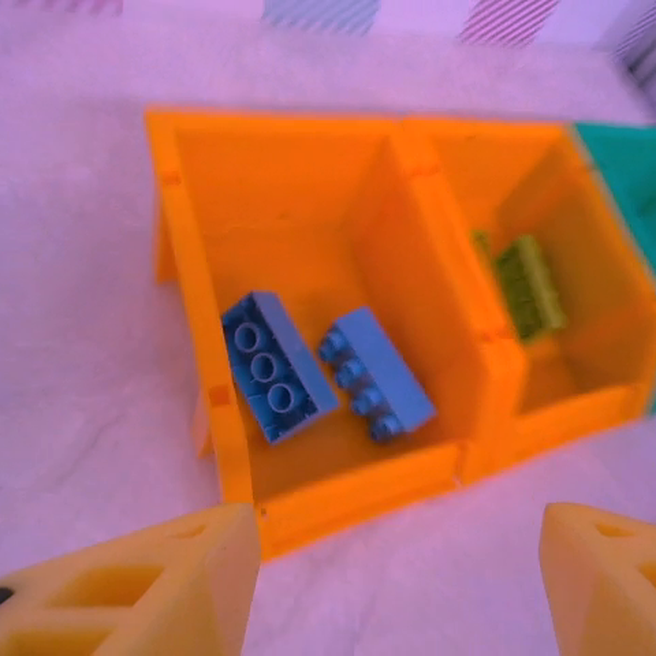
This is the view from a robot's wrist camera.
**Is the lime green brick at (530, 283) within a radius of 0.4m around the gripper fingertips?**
Yes

